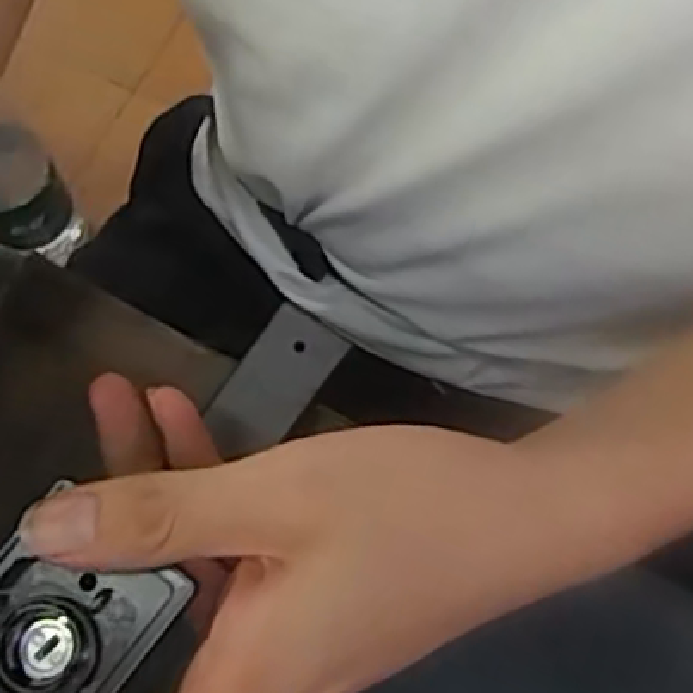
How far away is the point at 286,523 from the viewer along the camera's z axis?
0.243 metres

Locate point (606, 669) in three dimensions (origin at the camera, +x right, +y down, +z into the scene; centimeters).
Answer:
(8.7, 10.8, 33.3)

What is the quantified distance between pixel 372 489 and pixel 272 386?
9.2 cm

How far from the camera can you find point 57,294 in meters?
0.355

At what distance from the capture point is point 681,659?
0.332 metres

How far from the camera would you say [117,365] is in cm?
35.1

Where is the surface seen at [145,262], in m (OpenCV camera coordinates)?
(-0.113, -0.047, 0.567)

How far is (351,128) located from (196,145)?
0.250m

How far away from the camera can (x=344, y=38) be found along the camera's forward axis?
0.306 metres

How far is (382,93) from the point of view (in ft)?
1.061

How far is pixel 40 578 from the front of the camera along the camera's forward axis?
0.275m

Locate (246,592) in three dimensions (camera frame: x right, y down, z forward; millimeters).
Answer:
(-25, 61, 249)

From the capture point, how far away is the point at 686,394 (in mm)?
273

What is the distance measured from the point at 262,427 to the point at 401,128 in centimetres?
11.1

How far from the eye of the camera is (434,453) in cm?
25.8

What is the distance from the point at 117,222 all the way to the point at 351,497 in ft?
1.214
